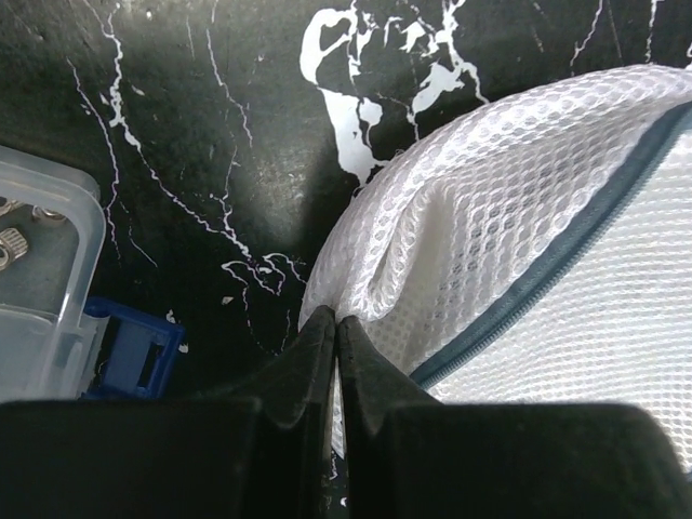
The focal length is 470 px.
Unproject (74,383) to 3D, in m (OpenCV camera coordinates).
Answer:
(-0.064, 0.029, 0.108)

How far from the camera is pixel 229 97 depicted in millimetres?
128

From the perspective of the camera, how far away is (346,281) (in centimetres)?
12.8

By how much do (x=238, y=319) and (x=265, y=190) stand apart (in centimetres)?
4.4

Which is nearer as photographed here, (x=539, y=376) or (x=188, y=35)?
(x=188, y=35)

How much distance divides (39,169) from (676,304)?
20.1 cm

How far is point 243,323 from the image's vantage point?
0.507 feet

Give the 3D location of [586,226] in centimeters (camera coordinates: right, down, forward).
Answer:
(6.1, -0.8, 11.8)

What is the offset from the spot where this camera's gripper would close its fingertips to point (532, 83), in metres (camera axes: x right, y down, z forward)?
(0.067, -0.079, 0.011)

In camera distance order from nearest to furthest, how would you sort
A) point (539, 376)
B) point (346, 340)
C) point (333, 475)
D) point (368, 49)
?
point (346, 340) → point (368, 49) → point (539, 376) → point (333, 475)

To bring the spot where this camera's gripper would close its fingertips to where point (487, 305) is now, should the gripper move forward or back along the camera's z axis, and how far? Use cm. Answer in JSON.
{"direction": "back", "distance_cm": 2.7}

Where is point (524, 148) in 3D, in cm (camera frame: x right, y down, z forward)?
(5.0, -3.1, 13.0)

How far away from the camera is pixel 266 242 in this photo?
14.7cm

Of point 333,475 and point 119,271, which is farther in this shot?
point 333,475

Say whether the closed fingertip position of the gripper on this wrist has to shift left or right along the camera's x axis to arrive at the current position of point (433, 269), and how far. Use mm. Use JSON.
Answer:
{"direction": "right", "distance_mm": 28}

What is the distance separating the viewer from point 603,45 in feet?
0.539

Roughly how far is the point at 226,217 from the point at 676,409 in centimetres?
18.1

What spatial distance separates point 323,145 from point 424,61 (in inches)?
1.59

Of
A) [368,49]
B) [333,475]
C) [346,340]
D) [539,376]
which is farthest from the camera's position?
[333,475]

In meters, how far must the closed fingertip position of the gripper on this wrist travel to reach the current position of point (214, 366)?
0.045

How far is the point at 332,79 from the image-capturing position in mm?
136

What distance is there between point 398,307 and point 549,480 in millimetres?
106

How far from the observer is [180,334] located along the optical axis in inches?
4.56

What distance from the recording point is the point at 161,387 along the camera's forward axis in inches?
4.71

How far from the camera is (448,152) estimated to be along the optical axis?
12.9cm

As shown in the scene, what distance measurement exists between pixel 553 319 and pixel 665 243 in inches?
1.69

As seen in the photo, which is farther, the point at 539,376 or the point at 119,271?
the point at 539,376
